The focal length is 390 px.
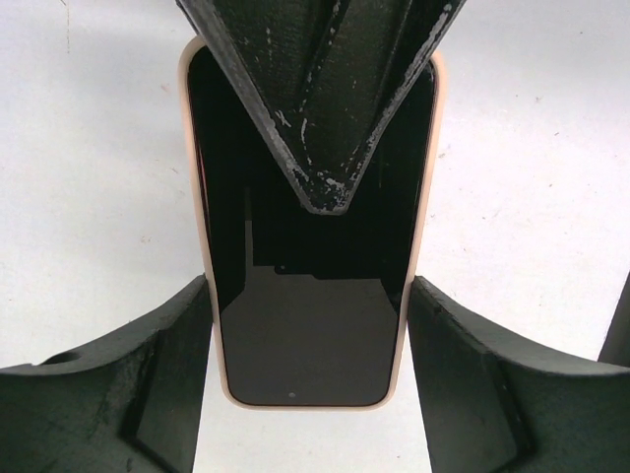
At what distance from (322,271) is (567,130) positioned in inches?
7.79

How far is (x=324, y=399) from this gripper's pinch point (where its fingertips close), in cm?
5.1

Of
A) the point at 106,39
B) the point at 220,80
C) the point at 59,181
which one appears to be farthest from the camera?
the point at 59,181

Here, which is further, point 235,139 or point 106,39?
point 106,39

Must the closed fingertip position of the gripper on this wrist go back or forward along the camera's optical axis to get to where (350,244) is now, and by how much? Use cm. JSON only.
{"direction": "back", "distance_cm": 1.9}

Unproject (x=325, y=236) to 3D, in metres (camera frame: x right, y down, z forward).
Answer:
(0.002, -0.001, 0.129)

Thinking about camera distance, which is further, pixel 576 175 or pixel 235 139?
pixel 576 175

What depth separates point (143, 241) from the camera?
0.908ft

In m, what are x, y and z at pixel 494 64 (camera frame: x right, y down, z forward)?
(0.107, -0.106, 0.231)

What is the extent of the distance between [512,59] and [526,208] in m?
0.09

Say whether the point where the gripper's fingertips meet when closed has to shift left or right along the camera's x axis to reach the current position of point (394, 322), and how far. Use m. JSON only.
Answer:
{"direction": "right", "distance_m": 0.030}

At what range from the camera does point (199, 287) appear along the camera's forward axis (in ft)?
0.43

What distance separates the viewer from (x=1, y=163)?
0.28 m

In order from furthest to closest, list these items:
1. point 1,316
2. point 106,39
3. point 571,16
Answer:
point 1,316, point 106,39, point 571,16

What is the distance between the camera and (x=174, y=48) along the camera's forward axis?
24.7 cm

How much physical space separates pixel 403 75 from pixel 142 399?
9.4cm

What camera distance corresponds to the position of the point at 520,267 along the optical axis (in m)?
0.26

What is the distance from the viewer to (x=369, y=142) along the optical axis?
3.91 inches

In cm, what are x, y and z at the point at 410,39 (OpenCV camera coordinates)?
(2.0, -4.4, 8.4)

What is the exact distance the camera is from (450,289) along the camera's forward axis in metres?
0.26

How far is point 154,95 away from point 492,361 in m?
0.26

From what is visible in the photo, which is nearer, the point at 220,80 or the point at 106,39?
the point at 220,80

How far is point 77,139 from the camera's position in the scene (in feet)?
0.87

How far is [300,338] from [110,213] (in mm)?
199

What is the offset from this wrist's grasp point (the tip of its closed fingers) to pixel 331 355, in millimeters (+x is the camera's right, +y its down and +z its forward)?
(7, 28, 2)

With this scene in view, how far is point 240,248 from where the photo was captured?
0.13 meters

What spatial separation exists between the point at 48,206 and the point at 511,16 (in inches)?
13.12
